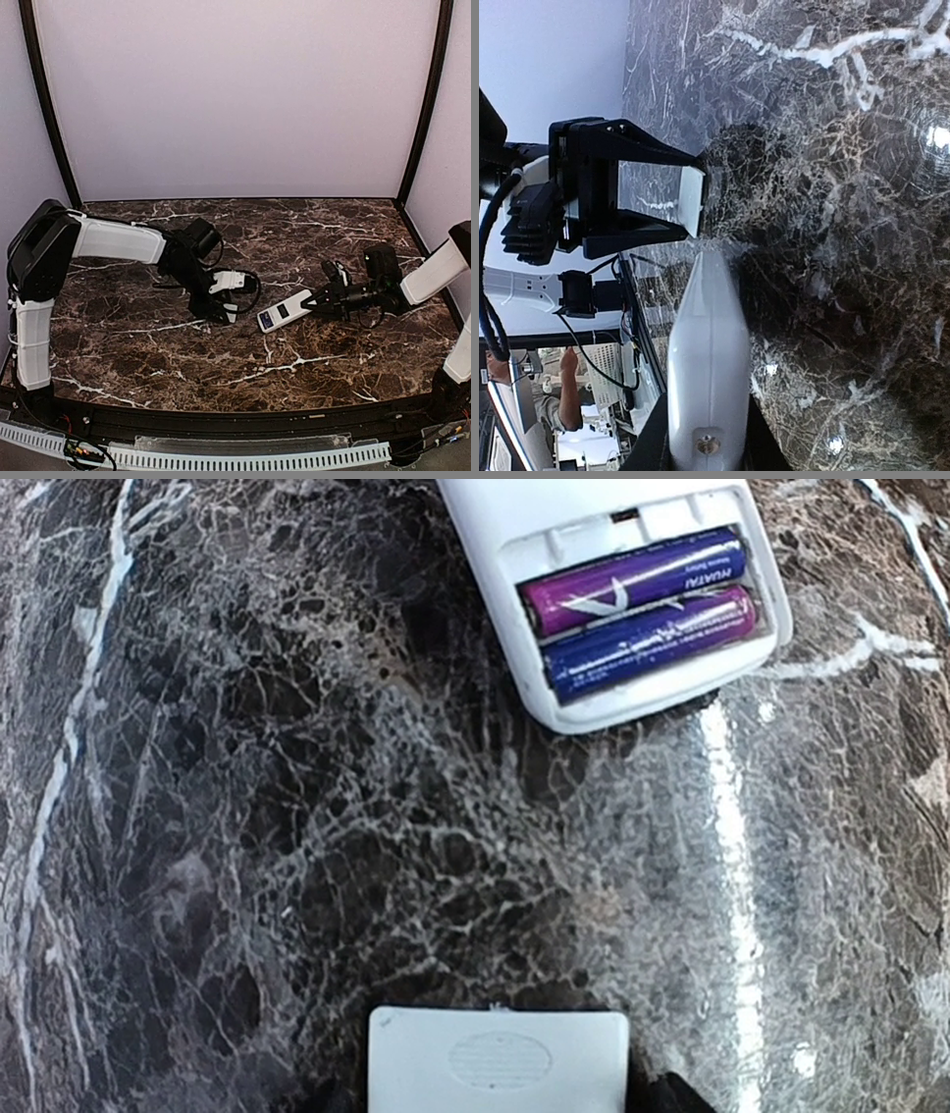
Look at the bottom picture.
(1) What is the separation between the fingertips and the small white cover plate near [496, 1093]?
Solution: 4mm
